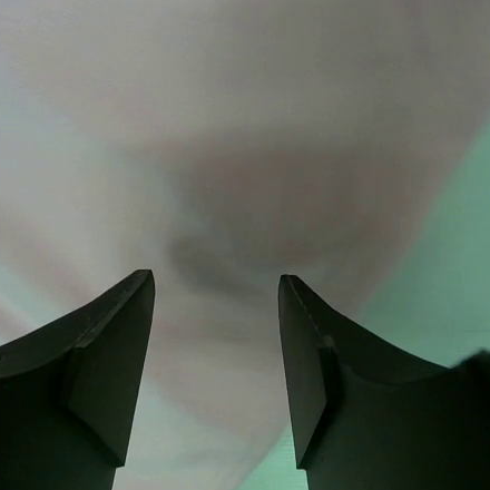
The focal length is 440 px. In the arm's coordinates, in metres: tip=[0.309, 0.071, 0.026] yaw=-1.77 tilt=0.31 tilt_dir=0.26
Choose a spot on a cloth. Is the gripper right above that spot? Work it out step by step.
Cloth: at (222, 127)
Where the gripper would land: (223, 255)
Error right in the image: about 0.000 m
Error up in the image: about 0.050 m
Image right, in the arm's axes = (cos(yaw), sin(yaw)) = (cos(-1.77), sin(-1.77)) = (-0.198, -0.980)
Image up, in the arm's axes = (-sin(yaw), cos(yaw)) = (0.980, -0.198)
Move = error right * image right + error up * image up = 0.000 * (-0.198, -0.980) + 0.050 * (0.980, -0.198) = (0.049, -0.010) m
New position = tip + move = (0.309, 0.071) + (0.049, -0.010) = (0.358, 0.061) m
Distance to move = sqrt(0.049^2 + (-0.010)^2) = 0.050 m
Lined up (within 0.02 m)? 0.050 >= 0.02, so no
